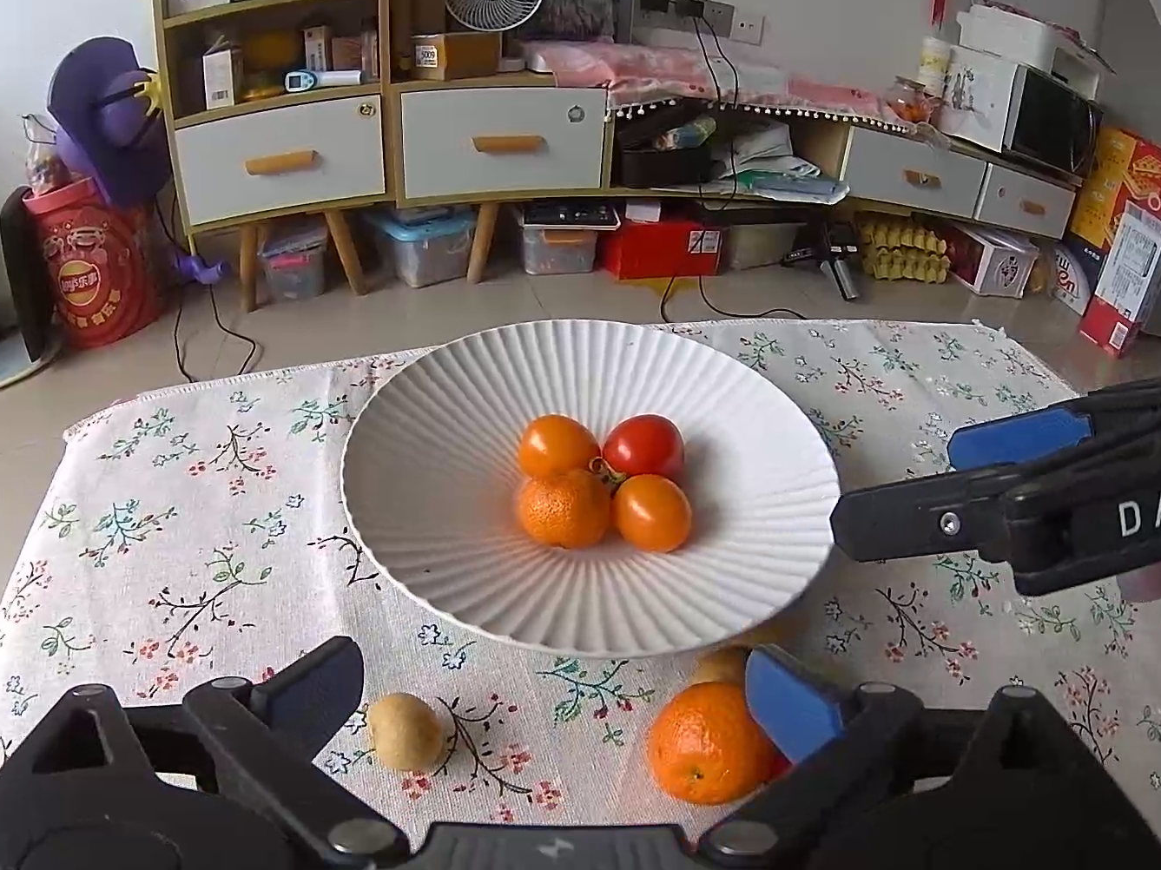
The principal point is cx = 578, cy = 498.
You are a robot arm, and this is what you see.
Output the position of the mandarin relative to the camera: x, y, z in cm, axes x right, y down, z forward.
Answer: (0.4, 0.3, 25.2)
